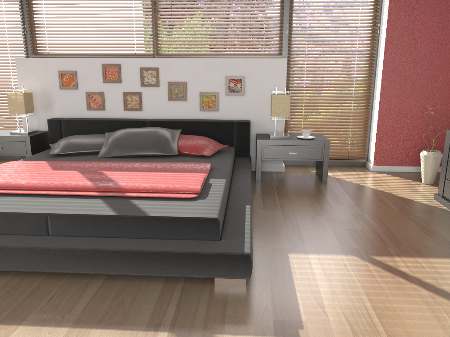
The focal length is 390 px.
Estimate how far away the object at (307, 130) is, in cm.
387.0
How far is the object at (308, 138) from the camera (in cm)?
388.1
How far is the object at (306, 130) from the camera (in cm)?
384.9
